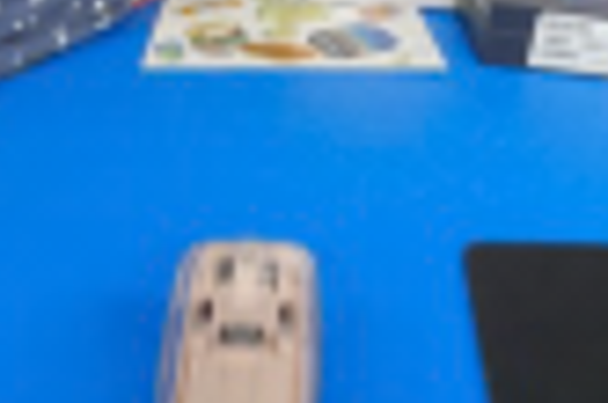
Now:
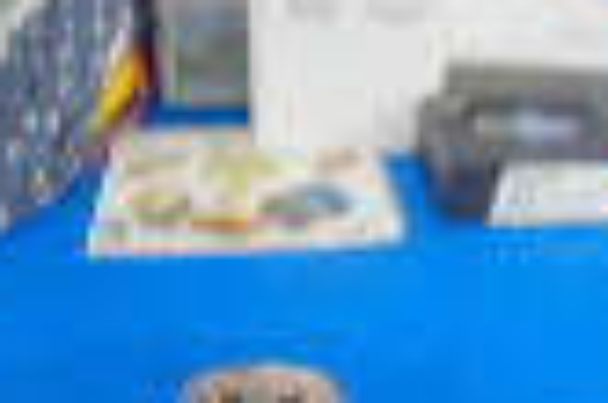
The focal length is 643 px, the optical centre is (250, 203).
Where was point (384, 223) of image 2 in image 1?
[427, 57]
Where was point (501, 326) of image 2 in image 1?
[541, 144]
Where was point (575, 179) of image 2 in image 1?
[606, 32]
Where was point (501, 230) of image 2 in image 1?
[538, 72]
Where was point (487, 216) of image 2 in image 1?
[524, 59]
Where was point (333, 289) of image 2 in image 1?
[380, 104]
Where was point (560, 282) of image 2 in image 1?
[594, 120]
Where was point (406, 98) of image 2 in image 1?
out of view
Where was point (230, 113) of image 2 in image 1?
out of view
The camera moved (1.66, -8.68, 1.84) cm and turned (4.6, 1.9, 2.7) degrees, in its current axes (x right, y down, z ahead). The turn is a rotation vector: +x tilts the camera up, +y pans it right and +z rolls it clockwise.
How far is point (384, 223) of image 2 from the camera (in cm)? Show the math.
In image 1: (427, 57)
Lens distortion: too large to triangulate
Depth by eye ≈ 43.4 cm
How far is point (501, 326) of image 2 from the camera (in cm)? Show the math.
In image 1: (541, 144)
Lens distortion: too large to triangulate
Depth by eye ≈ 35.5 cm
